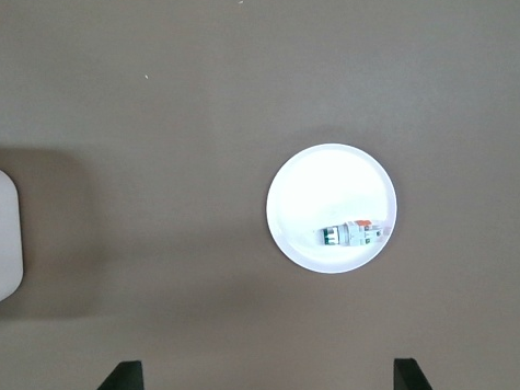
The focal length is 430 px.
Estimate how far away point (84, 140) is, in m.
0.605
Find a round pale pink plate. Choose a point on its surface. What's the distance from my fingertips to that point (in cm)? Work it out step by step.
Where the fingertips would meet: at (268, 367), depth ≈ 16.4 cm
Round pale pink plate: at (330, 207), depth ≈ 61.5 cm
Forward = object depth - fingertip depth = 61.5 - 16.4 = 45.1 cm
Right of the fingertips ≈ 5.9 cm
Down from the fingertips ≈ -6.8 cm
Distance = √(forward² + right² + down²) = √(45.1² + 5.9² + (-6.8)²) = 46.0 cm
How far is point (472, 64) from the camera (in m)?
0.595
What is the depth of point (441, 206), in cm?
61.9
